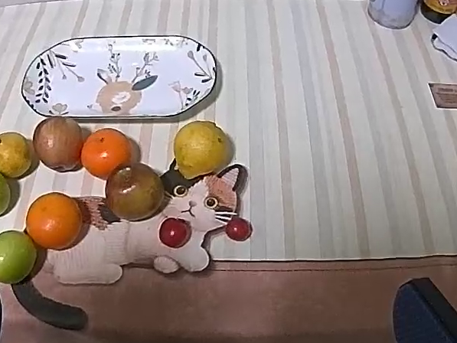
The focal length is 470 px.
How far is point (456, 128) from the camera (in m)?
0.595
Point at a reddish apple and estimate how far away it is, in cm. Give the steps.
Location: (133, 191)
Opposite edges: (105, 205), (163, 182)
Span in pixels = sqrt((163 - 105)**2 + (205 - 182)**2) = 62 px
Actual span ~ 6.9 cm
Distance from the camera = focal length * actual span / span in pixels = 470 * 6.9 / 62 = 52.3 cm
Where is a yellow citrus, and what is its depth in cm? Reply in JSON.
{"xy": [200, 148], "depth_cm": 53.4}
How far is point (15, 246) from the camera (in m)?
0.477
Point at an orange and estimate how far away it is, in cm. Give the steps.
Location: (53, 221)
Opposite edges: (36, 199), (76, 242)
Span in pixels = sqrt((76 - 36)**2 + (242 - 199)**2) = 59 px
Actual span ~ 6.4 cm
Distance from the camera = focal length * actual span / span in pixels = 470 * 6.4 / 59 = 51.0 cm
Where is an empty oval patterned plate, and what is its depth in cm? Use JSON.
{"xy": [122, 86], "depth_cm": 66.0}
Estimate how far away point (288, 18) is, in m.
0.742
